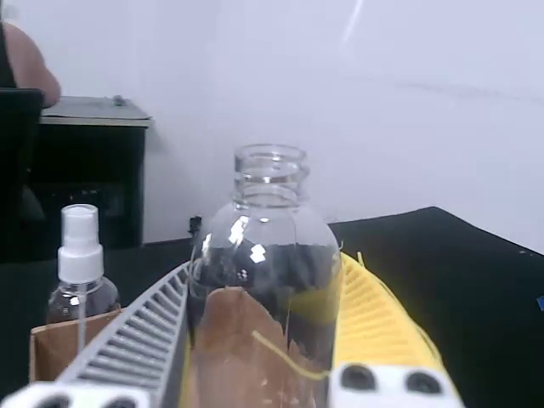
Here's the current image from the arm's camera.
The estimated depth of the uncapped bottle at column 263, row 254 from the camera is 0.098 metres.
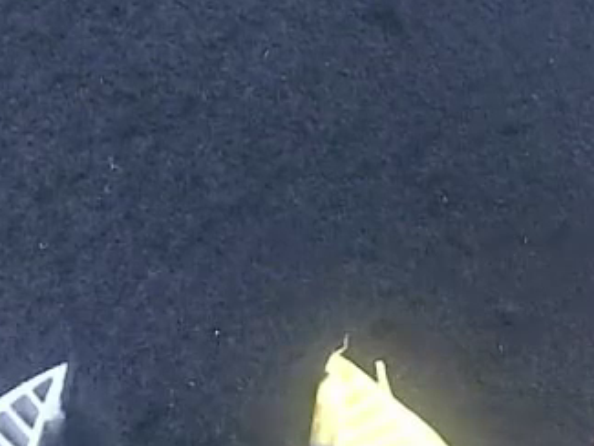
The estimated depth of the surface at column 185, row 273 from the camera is 0.190 metres.
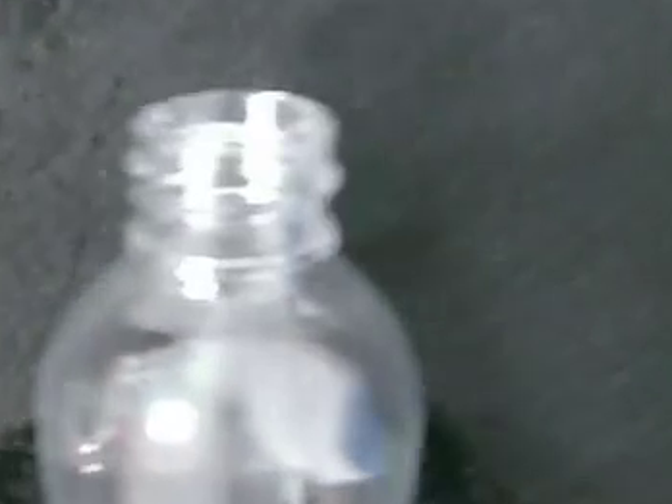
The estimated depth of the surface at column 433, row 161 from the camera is 0.108 metres.
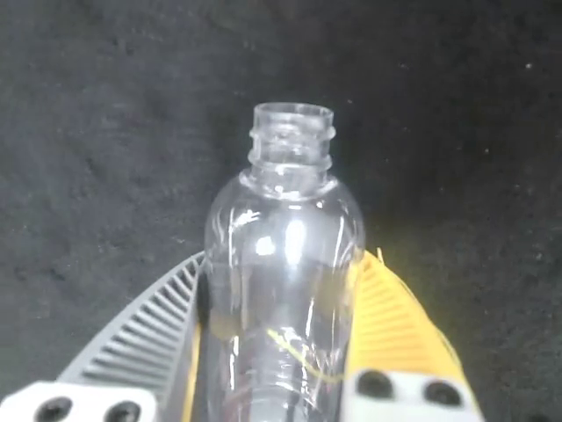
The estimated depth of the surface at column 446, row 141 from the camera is 0.115 metres.
